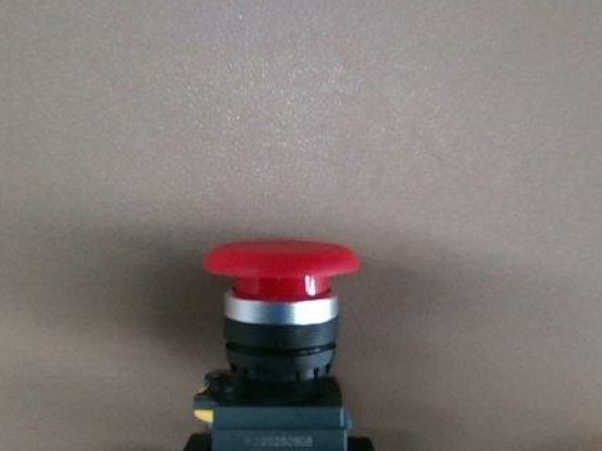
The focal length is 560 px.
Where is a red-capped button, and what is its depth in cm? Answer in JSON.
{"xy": [271, 269], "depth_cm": 12.7}
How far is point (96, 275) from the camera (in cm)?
15.3
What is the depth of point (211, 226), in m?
0.15
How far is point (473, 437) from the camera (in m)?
0.16
